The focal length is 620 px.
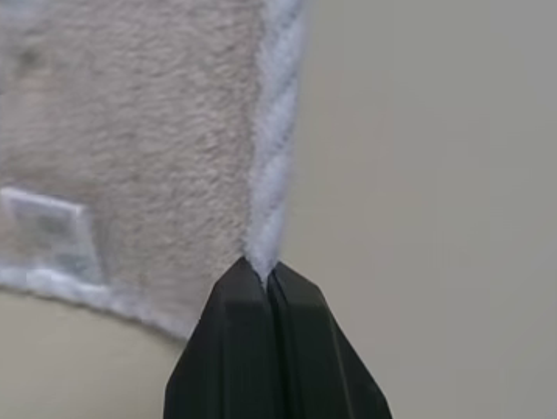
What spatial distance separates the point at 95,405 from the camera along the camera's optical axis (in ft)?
0.583

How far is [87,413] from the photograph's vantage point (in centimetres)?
17.8

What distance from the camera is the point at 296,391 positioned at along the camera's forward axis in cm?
8.9

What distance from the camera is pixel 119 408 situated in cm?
17.9

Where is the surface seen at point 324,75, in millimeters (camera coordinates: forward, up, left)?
(159, 33, -11)

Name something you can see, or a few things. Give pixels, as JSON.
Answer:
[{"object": "white label", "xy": [53, 232]}]

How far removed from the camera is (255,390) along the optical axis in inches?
3.47

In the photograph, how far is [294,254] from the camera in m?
0.169

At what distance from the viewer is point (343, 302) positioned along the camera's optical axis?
0.170m

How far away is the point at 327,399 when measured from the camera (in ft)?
0.290
